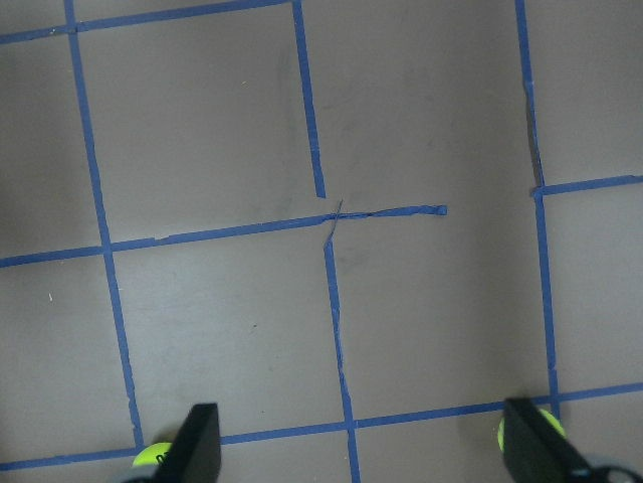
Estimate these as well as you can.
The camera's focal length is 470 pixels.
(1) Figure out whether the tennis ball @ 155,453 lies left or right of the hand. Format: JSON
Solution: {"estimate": "left"}
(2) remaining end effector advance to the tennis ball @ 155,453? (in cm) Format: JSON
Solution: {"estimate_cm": 32}
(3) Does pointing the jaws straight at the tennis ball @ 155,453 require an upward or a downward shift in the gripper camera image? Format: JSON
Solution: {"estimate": "down"}
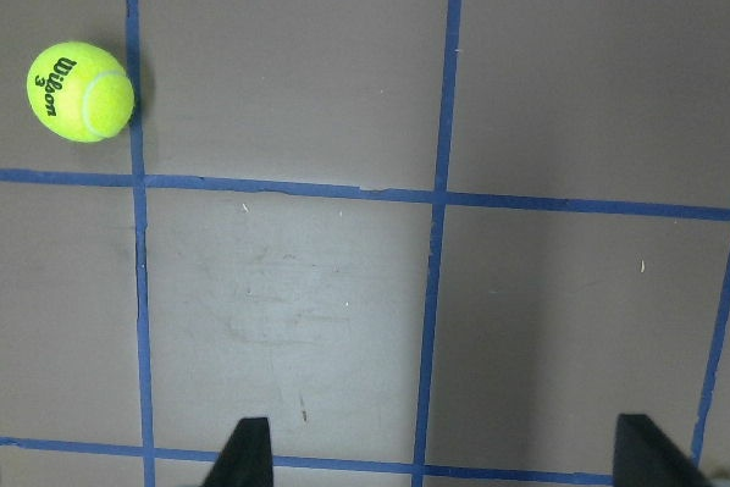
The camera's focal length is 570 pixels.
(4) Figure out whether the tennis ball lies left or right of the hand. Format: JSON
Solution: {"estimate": "left"}
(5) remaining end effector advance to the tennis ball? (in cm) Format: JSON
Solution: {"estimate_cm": 24}
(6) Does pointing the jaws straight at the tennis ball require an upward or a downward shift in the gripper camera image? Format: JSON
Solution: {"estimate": "up"}
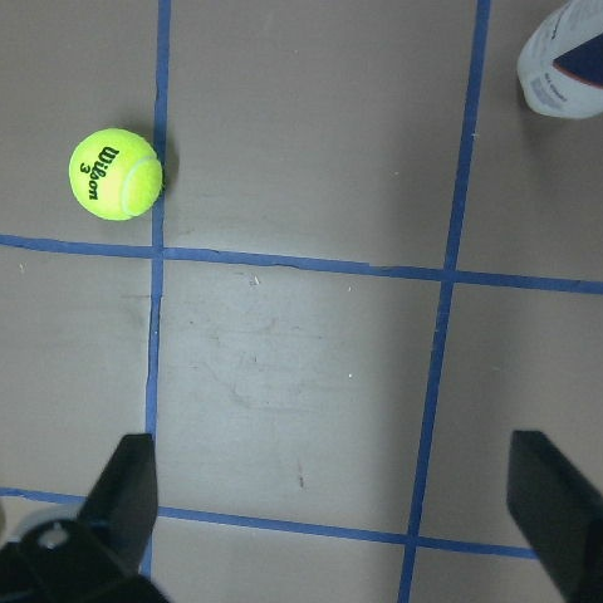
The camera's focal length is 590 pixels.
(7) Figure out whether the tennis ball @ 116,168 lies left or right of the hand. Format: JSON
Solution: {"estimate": "left"}
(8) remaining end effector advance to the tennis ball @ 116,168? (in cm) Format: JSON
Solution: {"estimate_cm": 27}
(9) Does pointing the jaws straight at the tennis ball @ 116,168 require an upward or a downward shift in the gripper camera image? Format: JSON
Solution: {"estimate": "up"}
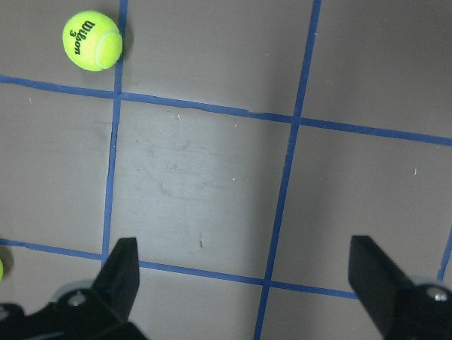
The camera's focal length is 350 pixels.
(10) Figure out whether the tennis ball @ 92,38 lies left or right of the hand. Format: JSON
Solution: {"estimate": "left"}
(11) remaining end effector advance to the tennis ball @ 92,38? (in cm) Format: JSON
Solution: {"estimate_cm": 26}
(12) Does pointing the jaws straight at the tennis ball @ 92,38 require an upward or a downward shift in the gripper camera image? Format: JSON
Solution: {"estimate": "up"}
